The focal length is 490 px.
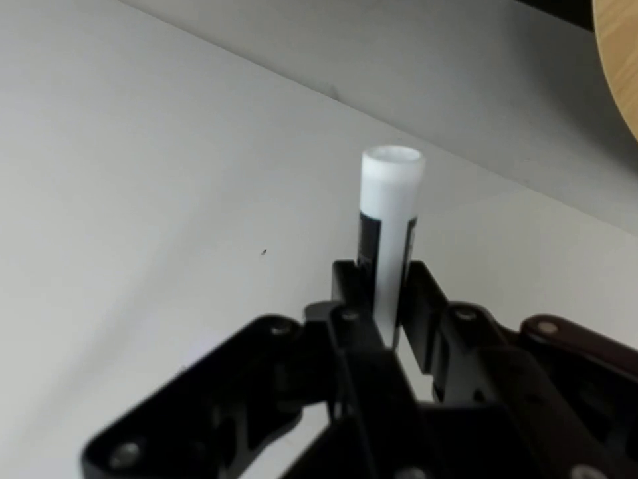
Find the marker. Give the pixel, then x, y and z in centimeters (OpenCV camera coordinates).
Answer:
(392, 193), at (2.1, -1.3, 14.3)

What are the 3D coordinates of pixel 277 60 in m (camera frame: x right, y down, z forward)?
(-0.051, -0.218, 0.590)

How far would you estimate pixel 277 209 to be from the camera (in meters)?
0.40

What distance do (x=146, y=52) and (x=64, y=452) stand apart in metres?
0.40

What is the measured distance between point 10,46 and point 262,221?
0.970 feet

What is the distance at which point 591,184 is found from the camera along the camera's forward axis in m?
0.62

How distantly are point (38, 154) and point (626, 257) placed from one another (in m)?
0.54

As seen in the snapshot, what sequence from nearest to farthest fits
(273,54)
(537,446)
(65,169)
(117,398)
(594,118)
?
1. (537,446)
2. (117,398)
3. (65,169)
4. (273,54)
5. (594,118)

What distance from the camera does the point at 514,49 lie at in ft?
2.88

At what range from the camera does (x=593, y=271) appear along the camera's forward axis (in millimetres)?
466

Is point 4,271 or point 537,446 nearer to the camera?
point 537,446

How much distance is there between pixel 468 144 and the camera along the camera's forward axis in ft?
1.96

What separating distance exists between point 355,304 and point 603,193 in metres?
0.59

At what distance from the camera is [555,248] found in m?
0.47

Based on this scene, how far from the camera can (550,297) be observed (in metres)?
0.42

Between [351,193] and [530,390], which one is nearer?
[530,390]

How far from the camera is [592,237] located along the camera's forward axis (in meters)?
0.50

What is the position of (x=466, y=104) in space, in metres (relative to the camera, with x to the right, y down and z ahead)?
(0.196, -0.181, 0.668)
